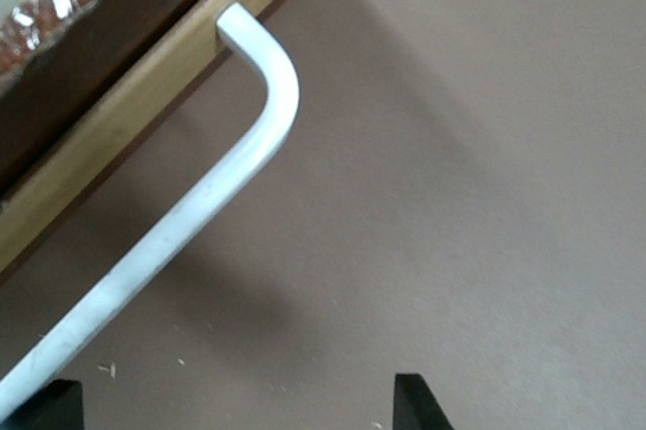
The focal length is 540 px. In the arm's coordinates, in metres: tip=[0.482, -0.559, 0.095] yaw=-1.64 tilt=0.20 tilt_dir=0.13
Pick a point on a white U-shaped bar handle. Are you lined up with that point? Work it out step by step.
White U-shaped bar handle: at (251, 40)
Where the gripper would land: (258, 345)
Gap right in the image ≈ 0.009 m
Gap up in the image ≈ 0.095 m
Image right, in the arm's axes = (cos(yaw), sin(yaw)) = (cos(-1.64), sin(-1.64)) = (-0.069, -0.998)
Image up, in the arm's axes = (-sin(yaw), cos(yaw)) = (0.998, -0.069)
Move = gap right × image right + gap up × image up = 0.009 × (-0.069, -0.998) + 0.095 × (0.998, -0.069) = (0.094, -0.016) m
New position = tip + move = (0.482, -0.559) + (0.094, -0.016) = (0.576, -0.575) m
Distance to move = √(0.094² + (-0.016)²) = 0.095 m
Lined up (within 0.02 m)? 0.095 ≥ 0.02, so no
